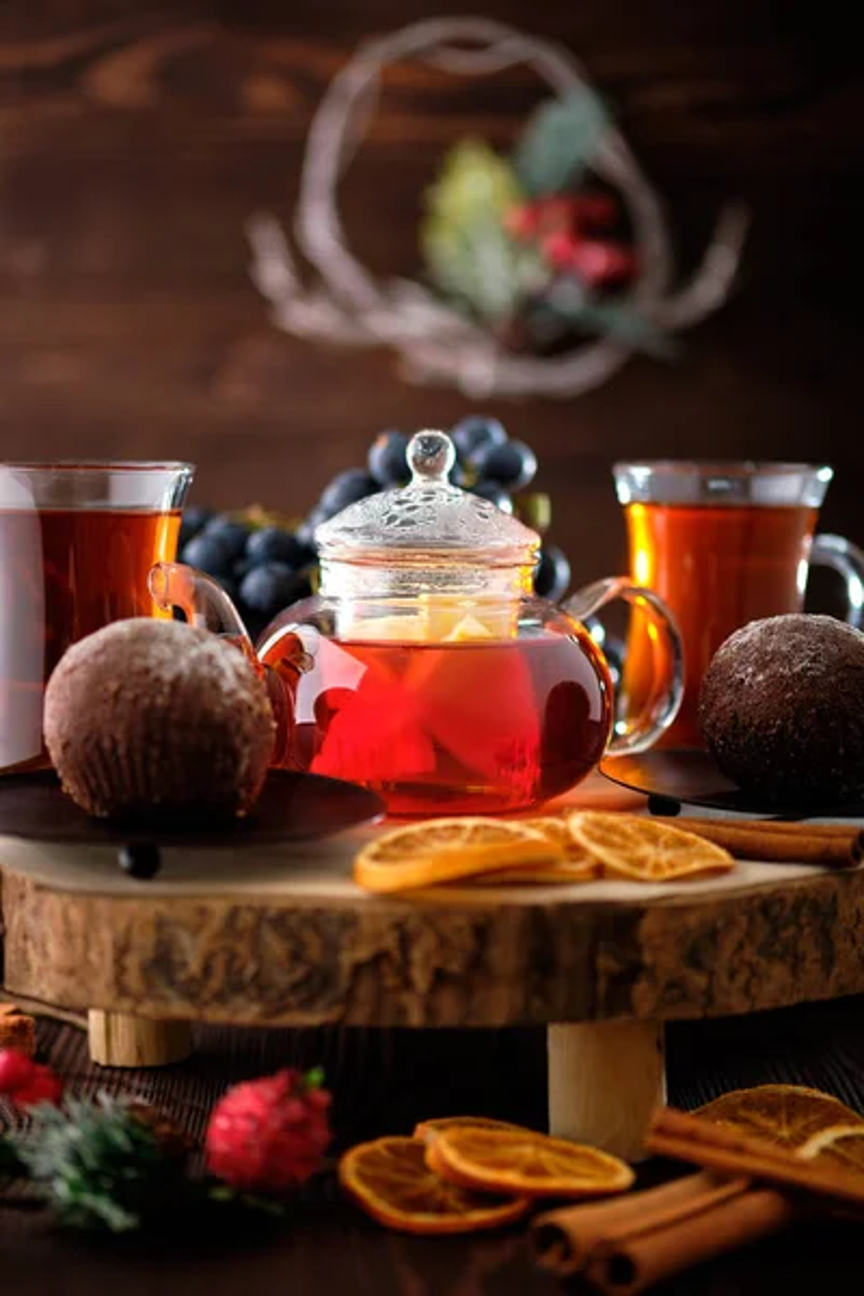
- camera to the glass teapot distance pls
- From where the picture was taken, the glass teapot is about 90.2 cm away.
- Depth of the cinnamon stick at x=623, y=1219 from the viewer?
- From the viewpoint of this photo, the cinnamon stick at x=623, y=1219 is 77.9 cm away.
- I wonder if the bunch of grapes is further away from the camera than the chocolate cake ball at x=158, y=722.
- yes
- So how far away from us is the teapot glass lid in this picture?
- Measured from the camera, the teapot glass lid is 92.4 cm away.
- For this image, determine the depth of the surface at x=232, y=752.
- From the viewpoint of this photo, the surface at x=232, y=752 is 82.9 cm away.
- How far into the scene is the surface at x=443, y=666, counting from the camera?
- In this image, the depth of the surface at x=443, y=666 is roughly 90.0 cm.
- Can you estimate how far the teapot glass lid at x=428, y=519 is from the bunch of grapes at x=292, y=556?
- The teapot glass lid at x=428, y=519 lies at a distance from the bunch of grapes at x=292, y=556 of about 24.1 cm.
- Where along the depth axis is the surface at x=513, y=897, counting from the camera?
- From the viewpoint of this photo, the surface at x=513, y=897 is 81.9 cm away.
